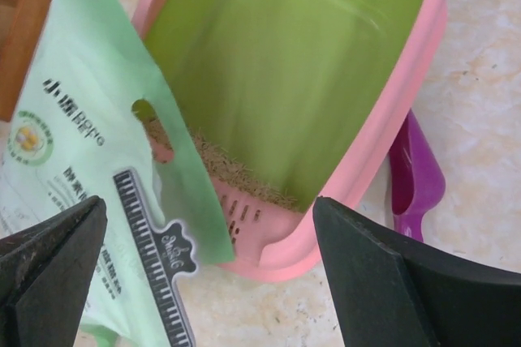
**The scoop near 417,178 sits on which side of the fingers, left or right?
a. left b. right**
b. right

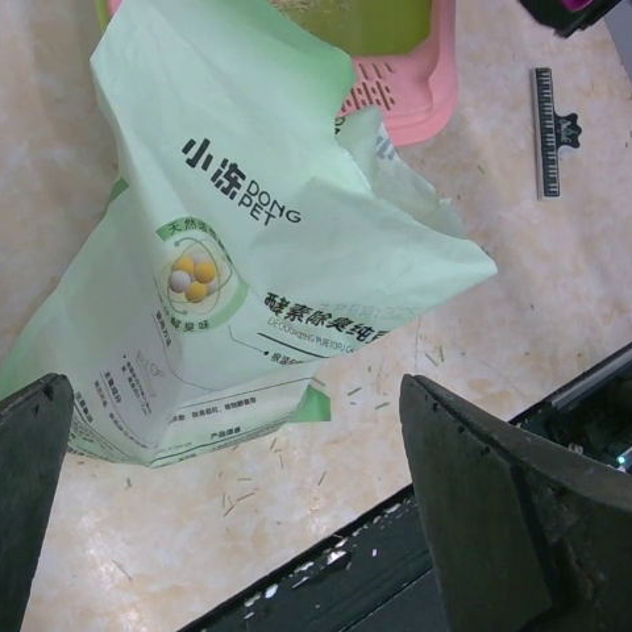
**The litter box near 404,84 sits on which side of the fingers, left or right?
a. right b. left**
a. right

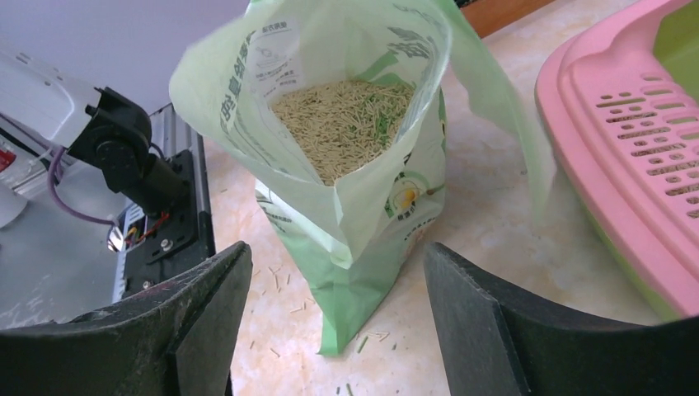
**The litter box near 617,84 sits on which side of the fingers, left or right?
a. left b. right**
b. right

